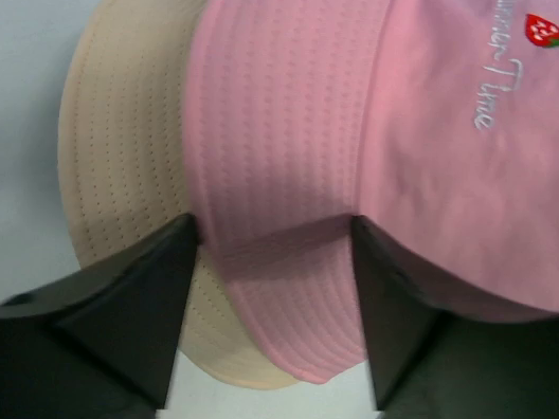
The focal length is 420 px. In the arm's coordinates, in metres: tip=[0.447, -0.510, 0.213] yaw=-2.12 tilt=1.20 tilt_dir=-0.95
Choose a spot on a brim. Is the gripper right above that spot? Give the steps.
Brim: at (121, 162)
Going straight down, the gripper lands at: (276, 220)
Gap right in the image ≈ -0.041 m
Gap up in the image ≈ 0.021 m
Image right, in the arm's axes = (cos(yaw), sin(yaw)) = (cos(-2.12), sin(-2.12)) = (-0.522, -0.853)
Image up, in the arm's axes = (-sin(yaw), cos(yaw)) = (0.853, -0.522)
Move = gap right × image right + gap up × image up = -0.041 × (-0.522, -0.853) + 0.021 × (0.853, -0.522) = (0.039, 0.024) m
New position = tip + move = (0.447, -0.510) + (0.039, 0.024) = (0.486, -0.486) m
Distance to move = √(0.039² + 0.024²) = 0.046 m
Lined up (within 0.02 m)? 0.046 ≥ 0.02, so no
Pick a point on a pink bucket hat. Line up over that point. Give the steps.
Pink bucket hat: at (432, 94)
Going straight down, the gripper lands at: (276, 220)
Gap right in the image ≈ 0.044 m
Gap up in the image ≈ 0.049 m
Image right, in the arm's axes = (cos(yaw), sin(yaw)) = (cos(-2.12), sin(-2.12)) = (-0.522, -0.853)
Image up, in the arm's axes = (-sin(yaw), cos(yaw)) = (0.853, -0.522)
Move = gap right × image right + gap up × image up = 0.044 × (-0.522, -0.853) + 0.049 × (0.853, -0.522) = (0.019, -0.063) m
New position = tip + move = (0.447, -0.510) + (0.019, -0.063) = (0.466, -0.573) m
Distance to move = √(0.019² + (-0.063)²) = 0.066 m
Already lined up (within 0.02 m)? 0.066 ≥ 0.02, so no
